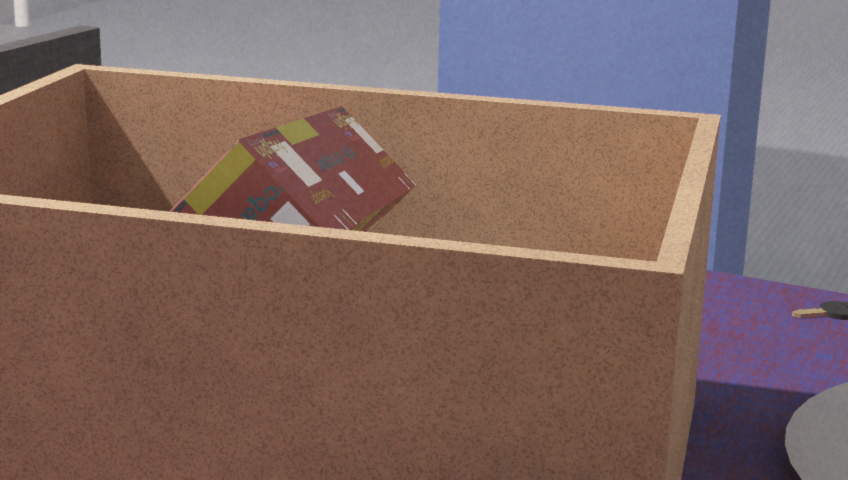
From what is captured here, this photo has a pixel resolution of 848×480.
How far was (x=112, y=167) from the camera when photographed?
0.859 m

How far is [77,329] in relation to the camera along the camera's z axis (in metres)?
0.604

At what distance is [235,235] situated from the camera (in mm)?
572

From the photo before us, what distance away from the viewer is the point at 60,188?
0.830 meters

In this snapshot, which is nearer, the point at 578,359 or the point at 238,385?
the point at 578,359

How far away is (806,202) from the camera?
335.2cm

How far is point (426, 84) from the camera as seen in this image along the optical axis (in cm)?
445.2

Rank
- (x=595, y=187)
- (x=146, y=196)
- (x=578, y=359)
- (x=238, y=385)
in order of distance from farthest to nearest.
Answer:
(x=146, y=196), (x=595, y=187), (x=238, y=385), (x=578, y=359)

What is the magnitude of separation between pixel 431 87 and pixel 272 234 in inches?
152.58

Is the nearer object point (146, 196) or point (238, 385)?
point (238, 385)

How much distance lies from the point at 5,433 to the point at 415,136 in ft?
0.949

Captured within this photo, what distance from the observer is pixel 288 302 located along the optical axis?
0.576 metres

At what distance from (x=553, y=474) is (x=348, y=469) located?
0.282 ft

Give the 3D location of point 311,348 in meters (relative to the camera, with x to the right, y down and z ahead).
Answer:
(-0.046, 0.044, 0.580)

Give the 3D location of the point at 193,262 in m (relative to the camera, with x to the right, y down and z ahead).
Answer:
(-0.094, 0.009, 0.581)

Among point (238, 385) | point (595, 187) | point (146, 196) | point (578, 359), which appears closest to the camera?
point (578, 359)

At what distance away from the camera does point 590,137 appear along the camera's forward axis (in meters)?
0.781

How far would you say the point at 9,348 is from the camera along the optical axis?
0.616 metres

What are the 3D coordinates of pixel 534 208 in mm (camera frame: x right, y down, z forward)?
(62, -18, 801)

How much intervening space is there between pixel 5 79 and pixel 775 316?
0.621 m

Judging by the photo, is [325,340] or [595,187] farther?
[595,187]

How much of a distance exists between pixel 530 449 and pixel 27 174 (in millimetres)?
363

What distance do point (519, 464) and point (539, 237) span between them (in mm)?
252
